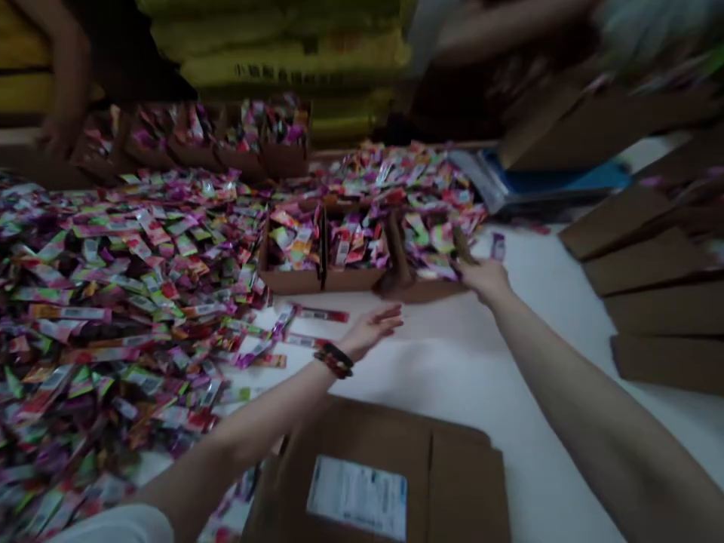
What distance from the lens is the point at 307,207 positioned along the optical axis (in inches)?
18.17

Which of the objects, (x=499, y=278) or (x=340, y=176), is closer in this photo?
(x=499, y=278)

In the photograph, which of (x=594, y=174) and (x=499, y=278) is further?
(x=594, y=174)

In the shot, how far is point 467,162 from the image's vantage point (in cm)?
72.6

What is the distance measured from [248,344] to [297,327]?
11.9 cm

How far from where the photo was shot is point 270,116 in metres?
0.533

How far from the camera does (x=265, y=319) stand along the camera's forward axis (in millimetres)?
501

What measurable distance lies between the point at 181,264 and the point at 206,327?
0.639 ft

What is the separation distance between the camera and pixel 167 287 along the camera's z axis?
395 mm

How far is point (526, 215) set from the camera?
73.7 centimetres

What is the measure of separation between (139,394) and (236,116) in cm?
85.6

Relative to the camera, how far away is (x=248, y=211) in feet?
1.824

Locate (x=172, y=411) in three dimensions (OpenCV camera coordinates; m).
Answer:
(-0.356, 0.355, 0.375)

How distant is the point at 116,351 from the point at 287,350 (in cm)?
31.8

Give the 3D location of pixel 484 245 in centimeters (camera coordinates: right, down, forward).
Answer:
(29.5, -8.7, 68.5)

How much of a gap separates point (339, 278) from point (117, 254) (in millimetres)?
441

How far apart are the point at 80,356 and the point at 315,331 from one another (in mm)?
436

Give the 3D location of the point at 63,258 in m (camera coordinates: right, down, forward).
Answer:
(-0.557, -0.034, 0.326)

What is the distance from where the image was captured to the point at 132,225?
0.370 metres

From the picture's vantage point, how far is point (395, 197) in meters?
0.620
